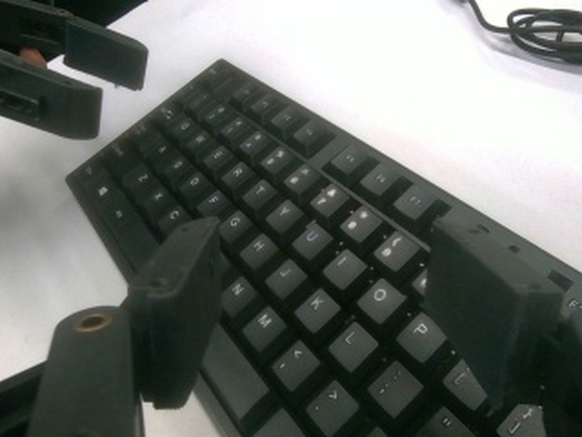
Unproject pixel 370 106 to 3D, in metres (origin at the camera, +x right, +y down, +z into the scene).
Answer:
(0.047, -0.066, 0.233)

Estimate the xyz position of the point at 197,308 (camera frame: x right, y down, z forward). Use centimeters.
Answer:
(-1.9, 1.8, 7.8)

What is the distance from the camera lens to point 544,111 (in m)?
0.201

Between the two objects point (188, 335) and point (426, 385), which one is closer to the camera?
point (188, 335)

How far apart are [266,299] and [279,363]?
29 mm

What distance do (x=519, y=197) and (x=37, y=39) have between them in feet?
0.809

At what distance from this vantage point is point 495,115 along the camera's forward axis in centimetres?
20.7

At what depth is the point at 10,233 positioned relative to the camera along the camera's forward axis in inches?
9.65

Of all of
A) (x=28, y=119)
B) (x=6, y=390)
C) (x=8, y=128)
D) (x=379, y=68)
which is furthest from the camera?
(x=8, y=128)

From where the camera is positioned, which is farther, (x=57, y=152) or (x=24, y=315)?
(x=57, y=152)

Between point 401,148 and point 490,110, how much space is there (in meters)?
0.052

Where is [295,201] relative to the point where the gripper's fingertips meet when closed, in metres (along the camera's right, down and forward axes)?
(-0.006, -0.015, 0.071)

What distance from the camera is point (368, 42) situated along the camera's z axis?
268 millimetres

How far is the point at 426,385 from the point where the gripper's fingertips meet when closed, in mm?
62

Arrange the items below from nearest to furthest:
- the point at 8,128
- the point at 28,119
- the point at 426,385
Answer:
the point at 426,385
the point at 28,119
the point at 8,128

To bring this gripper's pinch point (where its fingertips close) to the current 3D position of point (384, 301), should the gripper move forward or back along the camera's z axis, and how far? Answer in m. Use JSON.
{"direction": "forward", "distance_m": 0.032}

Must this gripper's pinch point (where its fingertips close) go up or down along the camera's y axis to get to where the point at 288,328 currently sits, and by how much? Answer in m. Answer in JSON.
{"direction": "down", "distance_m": 0.035}

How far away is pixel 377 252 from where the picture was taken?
0.155m

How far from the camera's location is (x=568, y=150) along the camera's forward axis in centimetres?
18.5

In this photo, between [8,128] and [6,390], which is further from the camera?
[8,128]

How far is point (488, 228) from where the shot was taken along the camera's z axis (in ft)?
0.488

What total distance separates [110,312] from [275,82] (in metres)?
0.228

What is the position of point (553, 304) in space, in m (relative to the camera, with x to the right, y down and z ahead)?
(0.044, 0.015, 0.066)

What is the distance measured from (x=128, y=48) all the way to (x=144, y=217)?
0.088 m

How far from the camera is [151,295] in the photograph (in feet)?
0.215

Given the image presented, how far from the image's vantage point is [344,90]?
247 mm

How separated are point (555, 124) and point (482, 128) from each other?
3.3 centimetres
